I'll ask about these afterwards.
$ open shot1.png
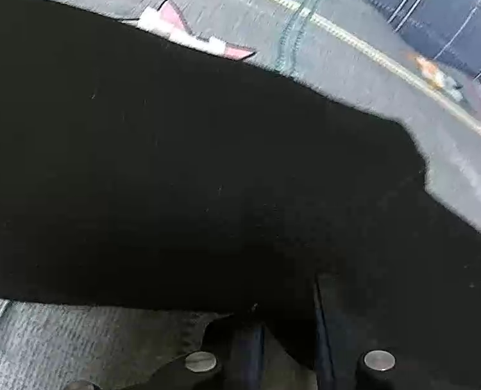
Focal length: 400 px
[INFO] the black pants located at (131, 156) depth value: 13.6 centimeters
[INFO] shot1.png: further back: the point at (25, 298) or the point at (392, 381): the point at (25, 298)
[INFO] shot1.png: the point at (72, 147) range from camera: 12.8 centimeters
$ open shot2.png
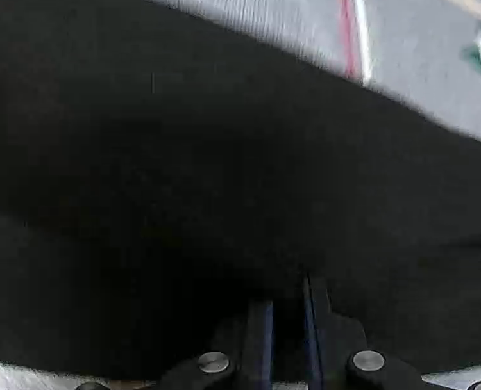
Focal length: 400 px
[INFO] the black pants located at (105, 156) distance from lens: 12.7 centimeters
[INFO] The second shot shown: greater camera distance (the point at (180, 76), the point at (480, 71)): the point at (480, 71)
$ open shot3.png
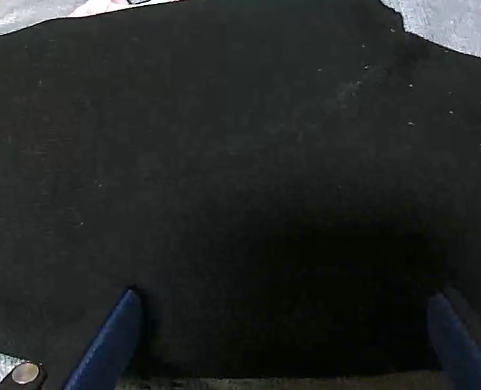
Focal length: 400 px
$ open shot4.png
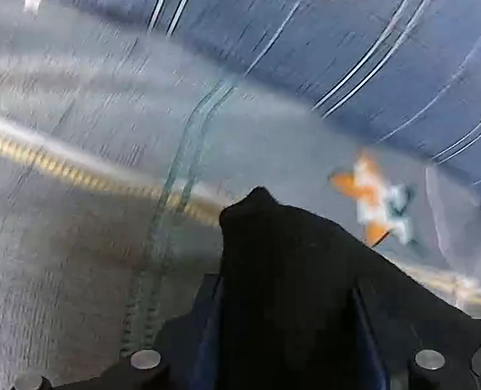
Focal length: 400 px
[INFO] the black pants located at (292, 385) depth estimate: 11.1 centimeters
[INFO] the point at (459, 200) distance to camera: 38.9 centimeters
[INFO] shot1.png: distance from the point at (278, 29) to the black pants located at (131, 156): 18.8 centimeters
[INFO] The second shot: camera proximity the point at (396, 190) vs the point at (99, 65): the point at (99, 65)
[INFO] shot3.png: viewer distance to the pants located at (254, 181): 11.9 centimeters
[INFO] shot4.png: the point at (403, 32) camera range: 26.7 centimeters
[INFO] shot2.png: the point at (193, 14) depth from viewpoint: 16.5 centimeters
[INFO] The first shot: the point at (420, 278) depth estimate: 17.2 centimeters
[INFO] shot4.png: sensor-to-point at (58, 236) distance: 16.8 centimeters
